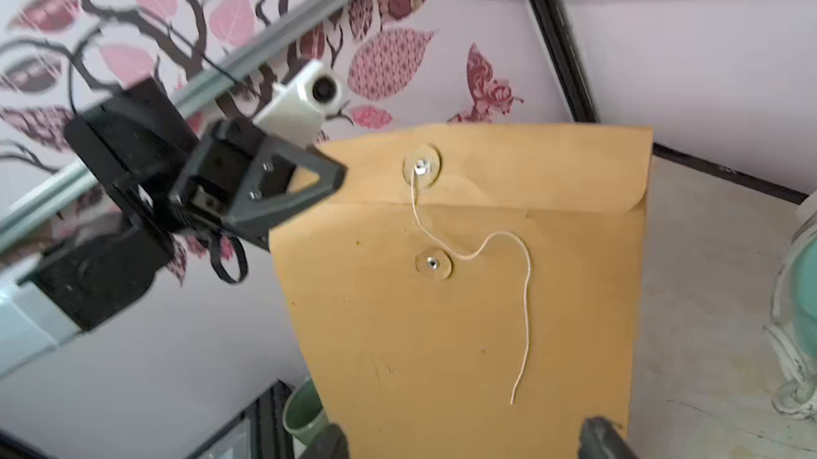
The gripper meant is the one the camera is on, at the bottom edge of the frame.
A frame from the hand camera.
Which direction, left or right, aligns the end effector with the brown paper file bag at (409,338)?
Left
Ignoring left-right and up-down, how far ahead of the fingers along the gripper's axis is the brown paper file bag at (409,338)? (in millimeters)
150 millimeters
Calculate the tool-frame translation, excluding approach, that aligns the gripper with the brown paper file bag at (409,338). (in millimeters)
Left 36 millimeters; down 114 millimeters
